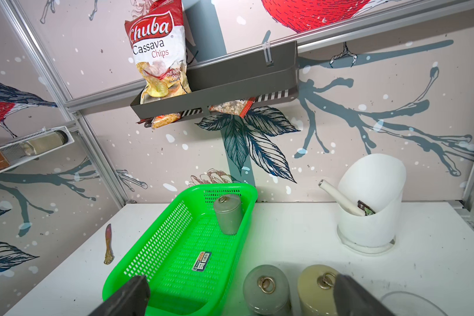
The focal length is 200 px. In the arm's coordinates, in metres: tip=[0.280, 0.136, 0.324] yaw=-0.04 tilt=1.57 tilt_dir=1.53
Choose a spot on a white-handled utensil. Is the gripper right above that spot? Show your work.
White-handled utensil: pixel (340, 197)
Where the gripper would land: below the image
Offset right in the image ≈ 0.180 m
Offset up in the image ≈ 0.289 m
Image right, in the arm's axes = (cos(yaw), sin(yaw)) = (cos(-0.04), sin(-0.04)) = (0.999, -0.040)
Image up, in the arm's axes = (-sin(yaw), cos(yaw)) = (0.040, 0.999)
Move = offset right * image right + offset up * image up = 0.180 * (0.999, -0.040) + 0.289 * (0.040, 0.999) = (0.191, 0.282) m
New position = tip + move = (0.280, 0.136) + (0.191, 0.282) = (0.471, 0.418) m
Length of the move = sqrt(0.191^2 + 0.282^2) = 0.341 m
Lined up (within 0.02 m)? 0.341 >= 0.02, so no
